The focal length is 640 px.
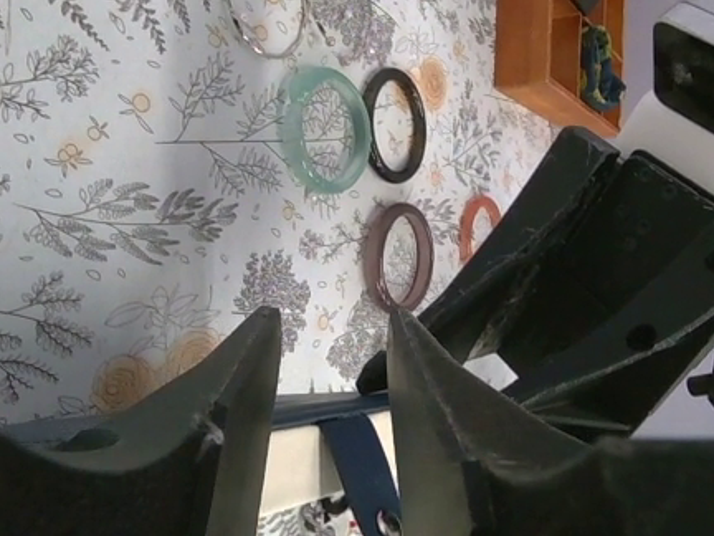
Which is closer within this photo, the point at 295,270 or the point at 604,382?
the point at 604,382

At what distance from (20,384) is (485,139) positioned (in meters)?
0.428

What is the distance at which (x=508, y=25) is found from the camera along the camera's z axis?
56.1 cm

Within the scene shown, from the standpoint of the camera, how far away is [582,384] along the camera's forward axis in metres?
0.206

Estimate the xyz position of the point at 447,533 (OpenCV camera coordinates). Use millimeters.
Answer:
(9, 27, 68)

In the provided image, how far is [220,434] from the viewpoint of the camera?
8.1cm

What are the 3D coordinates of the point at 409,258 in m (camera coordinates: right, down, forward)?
(0.037, -0.007, 0.461)

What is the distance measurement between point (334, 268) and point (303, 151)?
0.259 feet

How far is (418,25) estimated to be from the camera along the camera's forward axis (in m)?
0.459

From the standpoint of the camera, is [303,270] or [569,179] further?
[303,270]

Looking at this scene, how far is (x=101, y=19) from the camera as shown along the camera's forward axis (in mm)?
255

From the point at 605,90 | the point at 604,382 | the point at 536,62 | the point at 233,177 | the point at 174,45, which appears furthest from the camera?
the point at 605,90

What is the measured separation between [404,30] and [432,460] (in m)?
0.411

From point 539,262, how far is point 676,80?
77 millimetres

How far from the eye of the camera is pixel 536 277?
0.249 m

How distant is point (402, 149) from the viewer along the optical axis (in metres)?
0.448

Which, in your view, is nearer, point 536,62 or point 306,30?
point 306,30

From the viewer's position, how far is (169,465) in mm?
62

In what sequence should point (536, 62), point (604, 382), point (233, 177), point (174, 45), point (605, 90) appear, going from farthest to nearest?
1. point (605, 90)
2. point (536, 62)
3. point (233, 177)
4. point (174, 45)
5. point (604, 382)

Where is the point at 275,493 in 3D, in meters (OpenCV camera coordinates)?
(-0.020, 0.054, 0.155)

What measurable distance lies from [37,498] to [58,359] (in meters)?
0.232

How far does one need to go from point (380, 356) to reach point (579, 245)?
87 millimetres

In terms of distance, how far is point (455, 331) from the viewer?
23.7 centimetres
